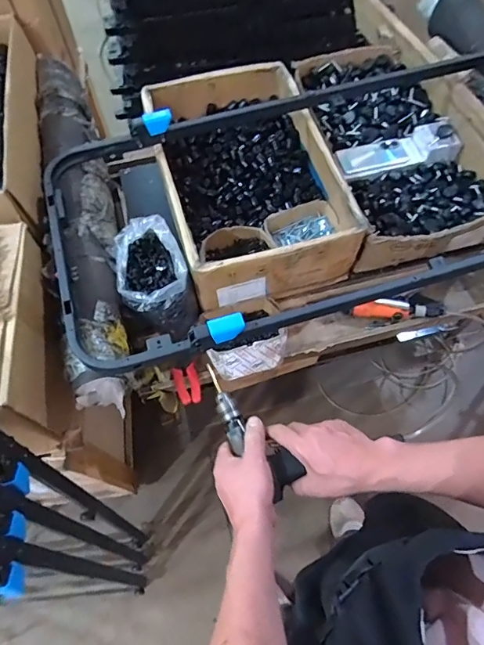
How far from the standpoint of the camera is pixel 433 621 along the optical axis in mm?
329

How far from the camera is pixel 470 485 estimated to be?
1.546 ft

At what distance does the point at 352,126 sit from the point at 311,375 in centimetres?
83.8

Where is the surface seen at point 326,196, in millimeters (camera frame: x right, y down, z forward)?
(191, -286, 1005)

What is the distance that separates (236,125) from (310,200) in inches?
11.57

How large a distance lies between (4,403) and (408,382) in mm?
1318

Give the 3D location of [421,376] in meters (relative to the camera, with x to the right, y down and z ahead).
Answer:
(0.633, 0.189, 1.556)

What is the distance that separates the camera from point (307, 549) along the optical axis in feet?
4.311

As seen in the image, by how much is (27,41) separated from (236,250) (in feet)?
2.228

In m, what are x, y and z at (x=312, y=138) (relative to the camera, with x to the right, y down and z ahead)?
(0.156, -0.410, 0.983)

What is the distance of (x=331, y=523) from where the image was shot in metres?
1.343

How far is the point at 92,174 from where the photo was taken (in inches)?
35.27

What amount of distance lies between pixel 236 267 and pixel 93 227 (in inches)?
11.22

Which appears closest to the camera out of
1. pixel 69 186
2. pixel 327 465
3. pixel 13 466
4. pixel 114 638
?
pixel 327 465

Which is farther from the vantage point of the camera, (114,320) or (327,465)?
(114,320)

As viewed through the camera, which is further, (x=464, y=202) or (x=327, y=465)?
(x=464, y=202)

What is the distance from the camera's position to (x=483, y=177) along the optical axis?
100.0 cm

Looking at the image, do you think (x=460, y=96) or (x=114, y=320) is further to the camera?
(x=460, y=96)

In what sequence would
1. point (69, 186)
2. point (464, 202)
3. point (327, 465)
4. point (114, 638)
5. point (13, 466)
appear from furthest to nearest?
point (114, 638) > point (464, 202) > point (69, 186) > point (13, 466) > point (327, 465)

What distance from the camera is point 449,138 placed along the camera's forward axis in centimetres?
105.4

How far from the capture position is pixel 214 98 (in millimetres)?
1089

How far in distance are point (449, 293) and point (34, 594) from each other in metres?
1.420

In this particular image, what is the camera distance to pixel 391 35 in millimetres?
1172
